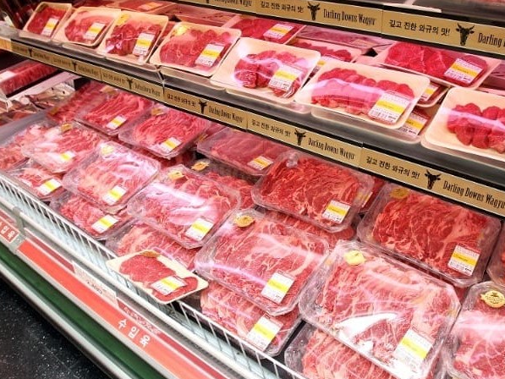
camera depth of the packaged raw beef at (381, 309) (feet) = 3
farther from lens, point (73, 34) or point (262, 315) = point (73, 34)
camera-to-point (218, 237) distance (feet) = 4
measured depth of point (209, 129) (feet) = 5
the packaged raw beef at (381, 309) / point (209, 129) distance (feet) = 2
